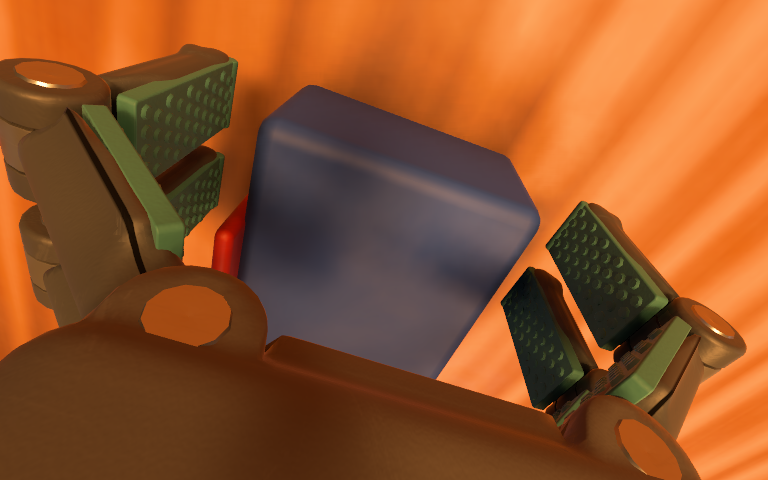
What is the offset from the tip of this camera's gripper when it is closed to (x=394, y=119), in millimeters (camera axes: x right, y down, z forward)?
(1, -32, 12)

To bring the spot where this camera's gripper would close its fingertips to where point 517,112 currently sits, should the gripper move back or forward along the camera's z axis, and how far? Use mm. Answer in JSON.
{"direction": "forward", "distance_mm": 20}

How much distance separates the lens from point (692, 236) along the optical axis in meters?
0.172

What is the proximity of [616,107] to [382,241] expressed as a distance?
0.106 meters

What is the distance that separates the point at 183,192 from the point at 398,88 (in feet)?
0.287

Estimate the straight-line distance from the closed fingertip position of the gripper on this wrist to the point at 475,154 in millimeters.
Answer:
38

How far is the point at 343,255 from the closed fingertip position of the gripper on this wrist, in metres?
0.025

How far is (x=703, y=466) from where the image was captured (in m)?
0.270

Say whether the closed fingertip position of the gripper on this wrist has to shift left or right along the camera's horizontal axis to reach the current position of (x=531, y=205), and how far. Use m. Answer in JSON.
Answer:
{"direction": "right", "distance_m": 0.043}

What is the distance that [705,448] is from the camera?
258 millimetres

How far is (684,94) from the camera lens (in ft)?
0.459

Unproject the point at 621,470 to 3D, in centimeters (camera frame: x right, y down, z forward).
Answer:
(2.6, 2.6, 4.2)

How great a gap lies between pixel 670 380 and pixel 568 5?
123 mm

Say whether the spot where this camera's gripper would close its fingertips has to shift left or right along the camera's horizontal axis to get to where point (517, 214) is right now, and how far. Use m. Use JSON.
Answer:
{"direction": "right", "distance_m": 0.037}

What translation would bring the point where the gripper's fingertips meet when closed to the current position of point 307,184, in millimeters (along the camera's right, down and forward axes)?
(-25, -3, -17)

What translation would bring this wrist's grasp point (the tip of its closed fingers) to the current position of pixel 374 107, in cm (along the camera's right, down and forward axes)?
(-0.6, -3.8, 1.6)

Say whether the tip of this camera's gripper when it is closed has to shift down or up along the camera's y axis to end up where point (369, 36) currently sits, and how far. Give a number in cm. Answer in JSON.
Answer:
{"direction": "up", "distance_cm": 6.1}

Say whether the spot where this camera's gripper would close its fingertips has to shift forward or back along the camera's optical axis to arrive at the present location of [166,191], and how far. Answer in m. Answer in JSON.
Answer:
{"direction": "back", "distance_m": 0.031}

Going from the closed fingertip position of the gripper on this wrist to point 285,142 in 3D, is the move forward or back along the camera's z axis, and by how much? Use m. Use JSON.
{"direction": "back", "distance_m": 0.023}

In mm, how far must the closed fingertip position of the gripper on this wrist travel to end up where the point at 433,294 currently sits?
35
